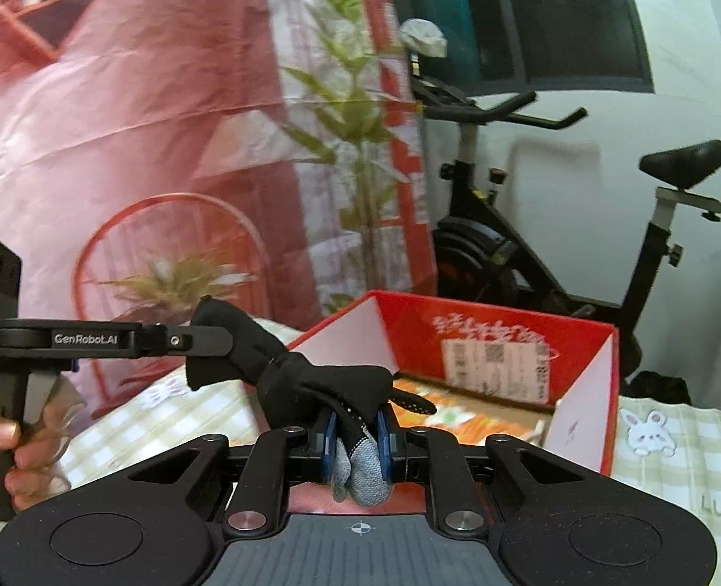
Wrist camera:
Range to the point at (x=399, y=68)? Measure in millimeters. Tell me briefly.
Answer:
Around 878mm.
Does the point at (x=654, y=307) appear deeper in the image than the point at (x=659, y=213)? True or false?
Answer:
true
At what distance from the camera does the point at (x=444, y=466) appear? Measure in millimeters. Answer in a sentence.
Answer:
It's 71mm away.
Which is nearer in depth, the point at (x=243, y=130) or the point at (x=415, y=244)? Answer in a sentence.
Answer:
The closer one is the point at (x=243, y=130).
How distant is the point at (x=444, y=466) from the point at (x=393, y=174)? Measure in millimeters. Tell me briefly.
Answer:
roughly 944mm
